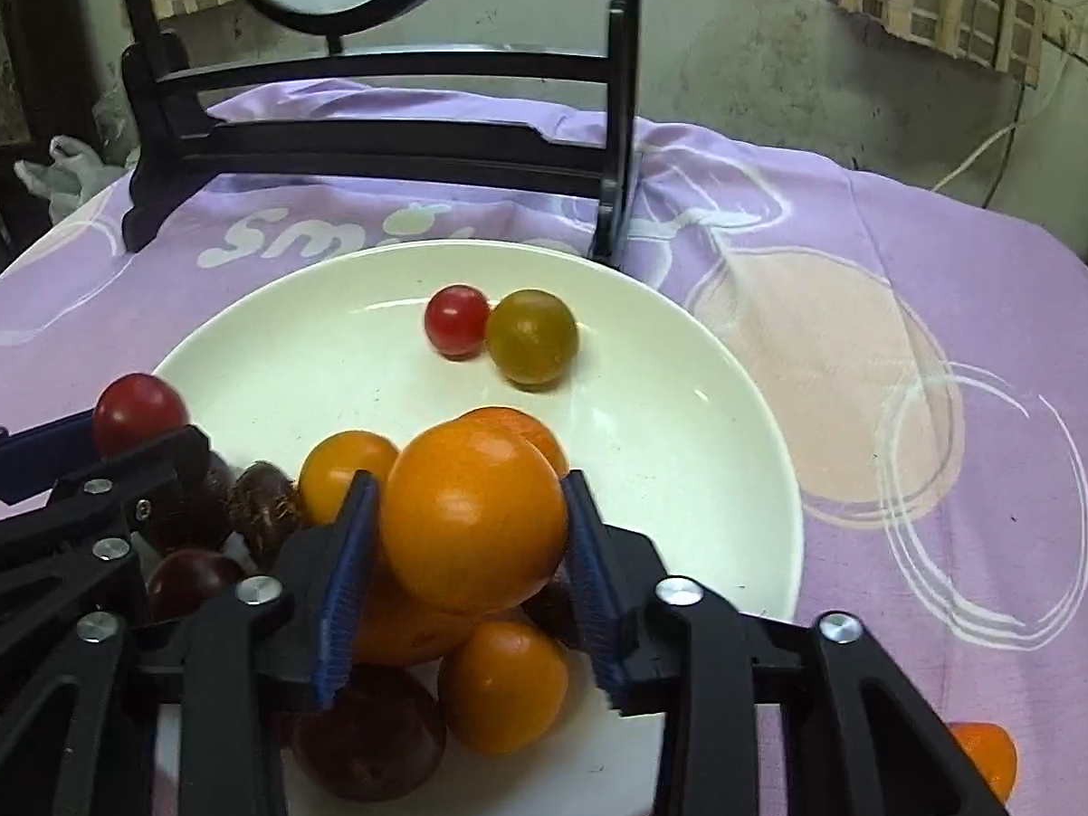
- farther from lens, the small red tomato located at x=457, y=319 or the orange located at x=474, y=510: the small red tomato
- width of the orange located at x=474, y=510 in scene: 3.7 cm
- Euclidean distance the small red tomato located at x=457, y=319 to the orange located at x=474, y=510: 14.7 cm
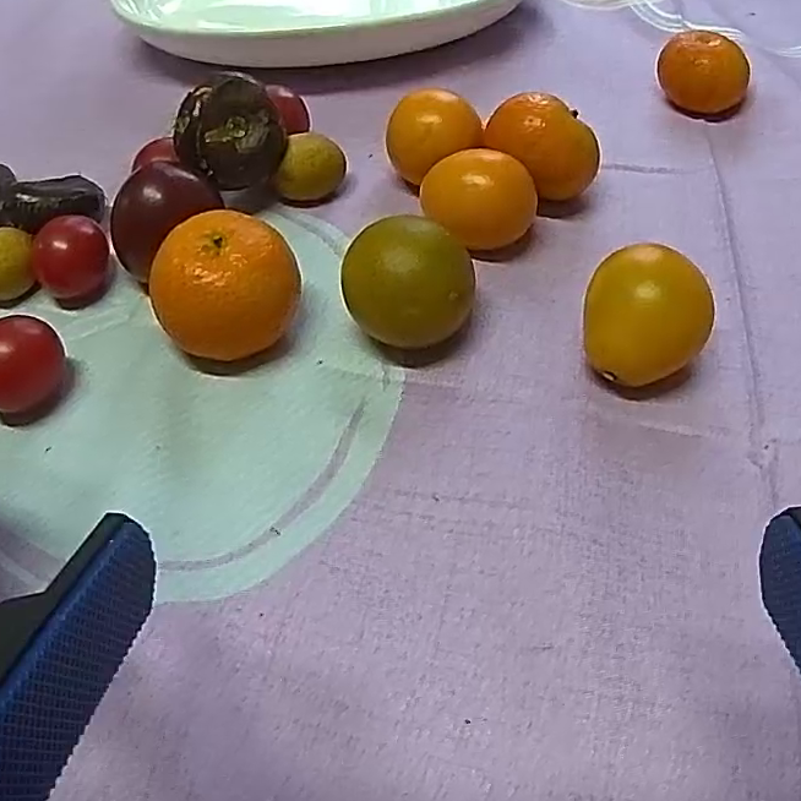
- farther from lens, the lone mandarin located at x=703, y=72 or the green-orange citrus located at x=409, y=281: the lone mandarin
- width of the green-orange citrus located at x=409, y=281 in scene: 3.8 cm
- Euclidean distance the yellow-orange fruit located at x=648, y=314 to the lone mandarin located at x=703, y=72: 17.3 cm
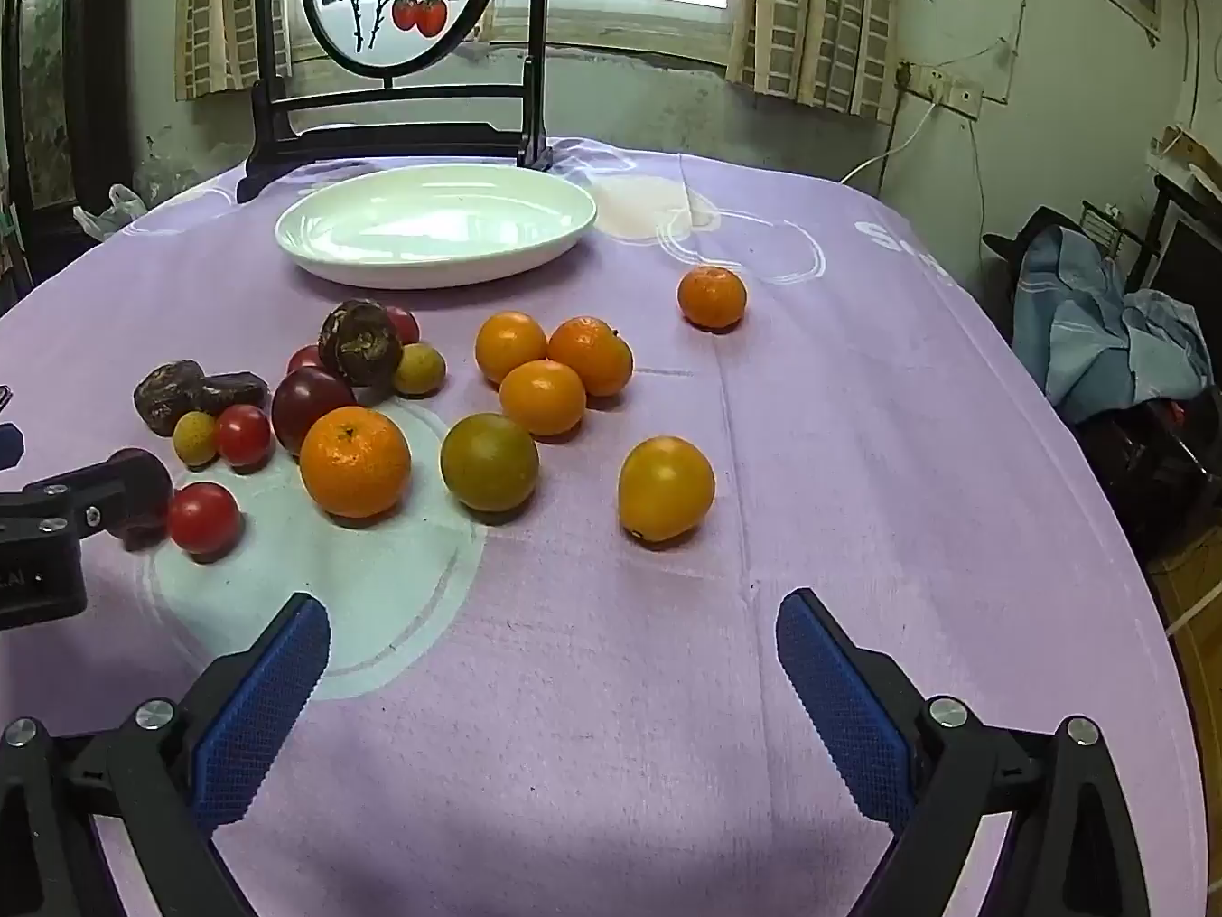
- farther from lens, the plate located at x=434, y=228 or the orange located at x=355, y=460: the plate
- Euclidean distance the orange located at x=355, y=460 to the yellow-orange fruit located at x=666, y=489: 11.6 cm
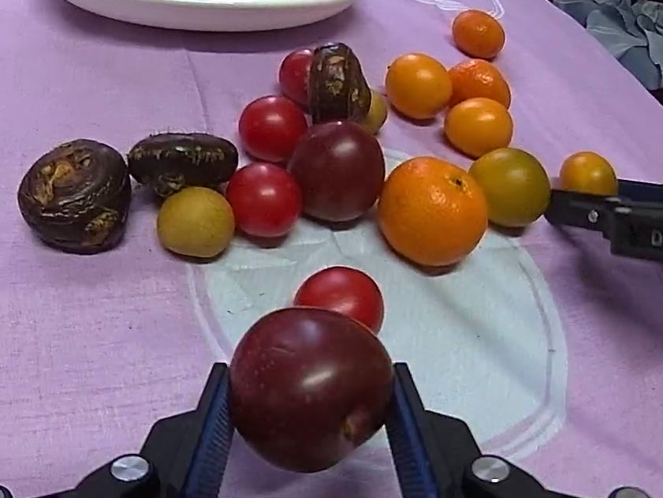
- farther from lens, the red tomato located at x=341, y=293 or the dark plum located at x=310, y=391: the red tomato
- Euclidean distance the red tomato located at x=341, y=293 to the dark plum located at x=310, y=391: 5.5 cm
